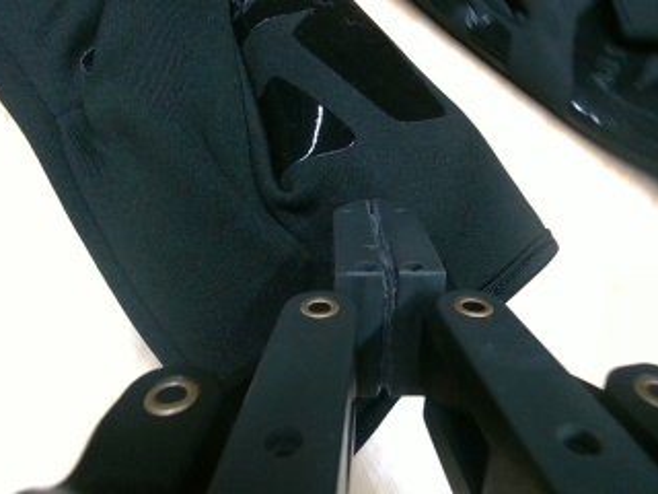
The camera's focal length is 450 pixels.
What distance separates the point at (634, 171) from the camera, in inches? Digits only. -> 5.6
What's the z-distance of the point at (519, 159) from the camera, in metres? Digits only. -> 0.135
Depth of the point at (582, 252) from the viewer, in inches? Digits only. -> 5.1
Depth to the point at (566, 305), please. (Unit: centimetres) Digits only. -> 12.3
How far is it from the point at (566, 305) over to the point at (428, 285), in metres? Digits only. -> 0.064
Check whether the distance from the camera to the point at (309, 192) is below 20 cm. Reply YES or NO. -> YES.
